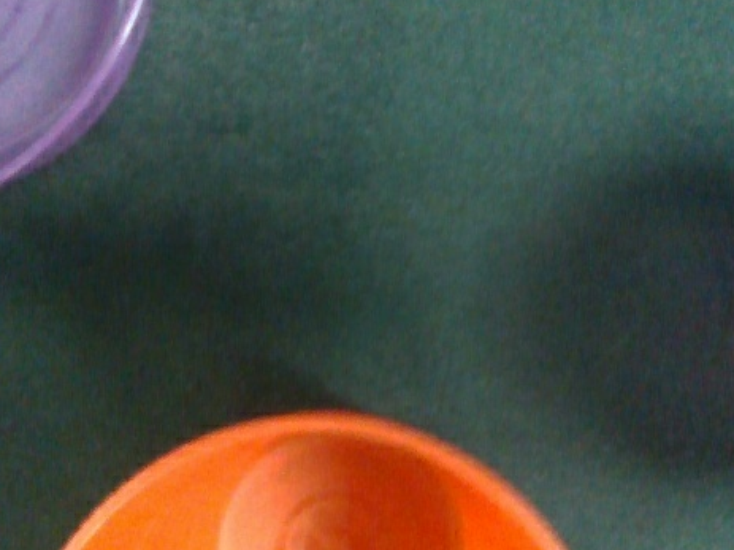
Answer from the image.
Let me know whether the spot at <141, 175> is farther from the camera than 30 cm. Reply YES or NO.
NO

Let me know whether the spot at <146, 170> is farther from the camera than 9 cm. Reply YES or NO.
YES

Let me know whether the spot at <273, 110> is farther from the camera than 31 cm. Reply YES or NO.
NO

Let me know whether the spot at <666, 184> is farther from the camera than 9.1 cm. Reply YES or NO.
YES

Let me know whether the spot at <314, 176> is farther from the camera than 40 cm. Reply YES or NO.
NO

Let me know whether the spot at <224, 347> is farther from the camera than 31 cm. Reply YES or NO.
NO

